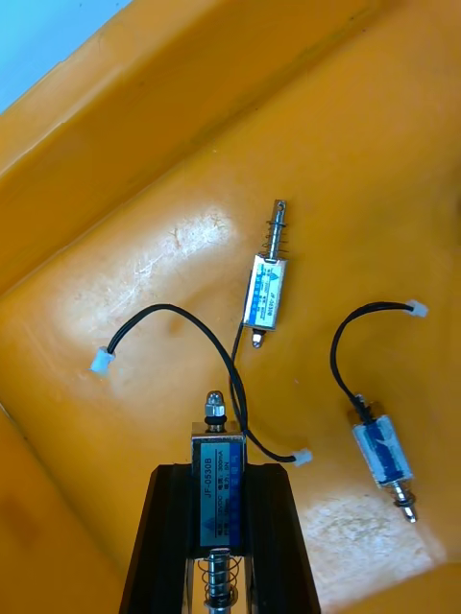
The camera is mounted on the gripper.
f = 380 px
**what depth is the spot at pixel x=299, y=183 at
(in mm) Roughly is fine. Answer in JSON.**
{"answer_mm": 161}

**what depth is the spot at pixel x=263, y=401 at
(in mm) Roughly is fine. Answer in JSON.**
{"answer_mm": 173}

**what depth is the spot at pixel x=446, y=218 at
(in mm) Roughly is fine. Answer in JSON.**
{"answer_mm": 154}

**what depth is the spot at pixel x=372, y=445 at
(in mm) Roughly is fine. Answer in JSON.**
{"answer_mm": 154}

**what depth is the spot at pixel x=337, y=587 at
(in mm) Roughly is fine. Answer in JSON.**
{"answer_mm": 177}

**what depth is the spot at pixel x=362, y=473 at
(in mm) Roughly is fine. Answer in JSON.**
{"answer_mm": 170}

